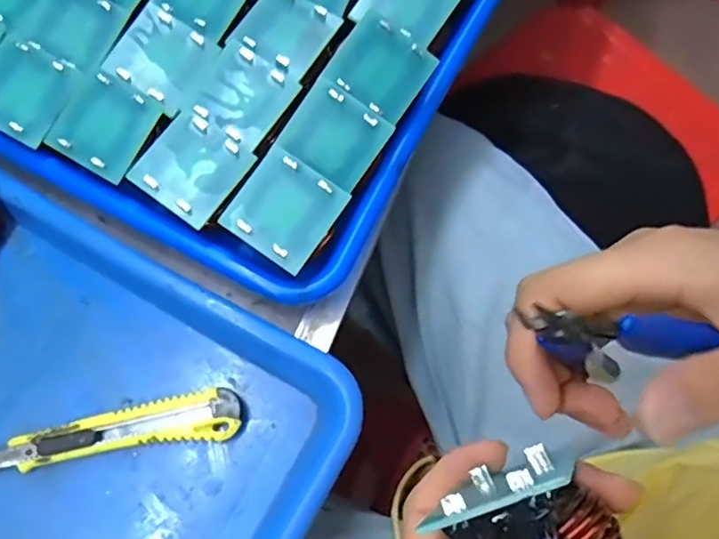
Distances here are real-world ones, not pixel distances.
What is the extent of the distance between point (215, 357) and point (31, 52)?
0.604ft

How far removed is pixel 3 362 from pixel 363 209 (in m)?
0.20

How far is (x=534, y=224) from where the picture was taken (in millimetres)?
422

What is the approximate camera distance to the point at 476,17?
0.34m

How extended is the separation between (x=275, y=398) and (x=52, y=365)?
11.9 cm

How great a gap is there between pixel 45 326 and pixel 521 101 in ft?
1.43

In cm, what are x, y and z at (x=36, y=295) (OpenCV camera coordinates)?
(-17.5, 1.4, 31.1)

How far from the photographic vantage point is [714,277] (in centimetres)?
17.7

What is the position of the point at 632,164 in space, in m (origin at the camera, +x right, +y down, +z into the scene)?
(0.242, -0.093, 0.546)

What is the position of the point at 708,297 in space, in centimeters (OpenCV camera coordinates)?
(9.8, 0.8, 17.5)

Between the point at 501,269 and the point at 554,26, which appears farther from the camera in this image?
the point at 554,26

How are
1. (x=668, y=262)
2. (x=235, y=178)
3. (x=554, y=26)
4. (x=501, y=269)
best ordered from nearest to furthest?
(x=668, y=262), (x=235, y=178), (x=501, y=269), (x=554, y=26)

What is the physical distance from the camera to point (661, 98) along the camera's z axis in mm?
673

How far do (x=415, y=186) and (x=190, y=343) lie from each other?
0.677ft

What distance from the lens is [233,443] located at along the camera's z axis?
0.958ft

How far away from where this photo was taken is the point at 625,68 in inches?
26.90

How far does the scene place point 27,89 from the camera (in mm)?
293

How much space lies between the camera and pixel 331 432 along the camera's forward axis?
273 millimetres

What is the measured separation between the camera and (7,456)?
27.9 centimetres

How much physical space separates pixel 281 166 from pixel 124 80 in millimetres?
97

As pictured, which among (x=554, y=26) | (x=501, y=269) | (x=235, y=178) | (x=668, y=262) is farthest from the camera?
(x=554, y=26)

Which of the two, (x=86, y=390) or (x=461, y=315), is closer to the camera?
(x=86, y=390)

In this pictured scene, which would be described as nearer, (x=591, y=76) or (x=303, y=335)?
(x=303, y=335)
